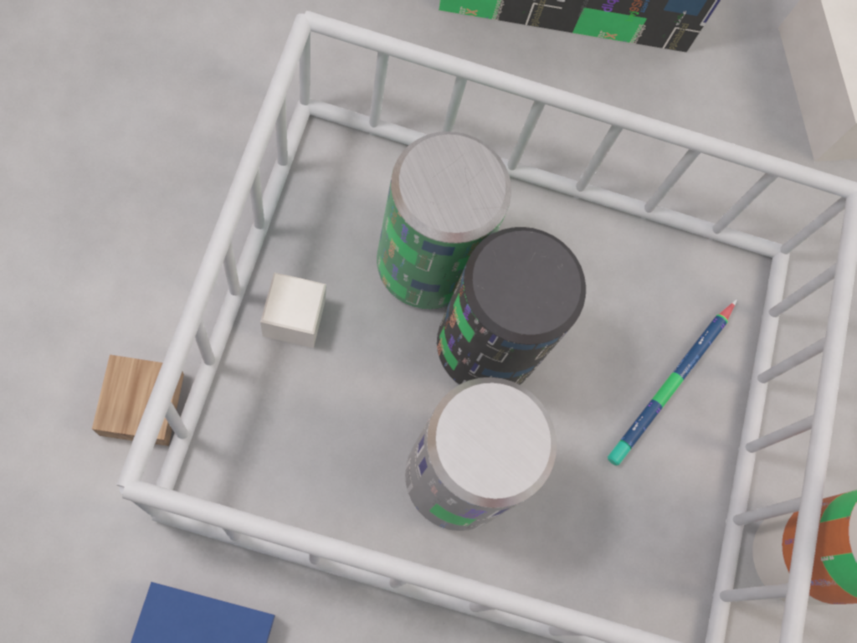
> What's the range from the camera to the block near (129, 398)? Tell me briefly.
22.7 inches.
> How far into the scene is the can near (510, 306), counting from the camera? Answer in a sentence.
It's about 20.2 inches away.
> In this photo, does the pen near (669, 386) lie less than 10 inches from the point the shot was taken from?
No
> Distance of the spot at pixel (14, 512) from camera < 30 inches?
Yes
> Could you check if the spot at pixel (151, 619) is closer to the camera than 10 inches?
No
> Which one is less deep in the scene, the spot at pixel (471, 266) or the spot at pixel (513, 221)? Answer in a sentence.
The spot at pixel (471, 266) is nearer.
